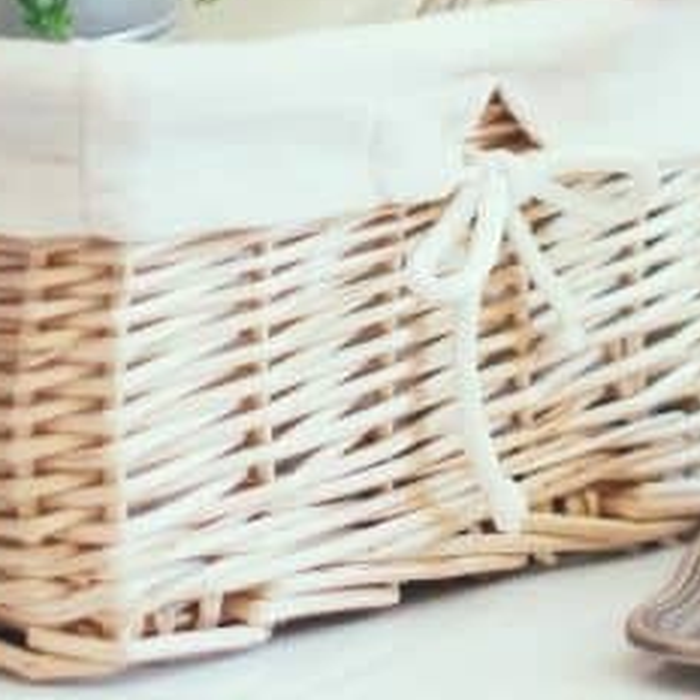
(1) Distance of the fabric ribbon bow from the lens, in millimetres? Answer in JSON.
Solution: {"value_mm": 936}
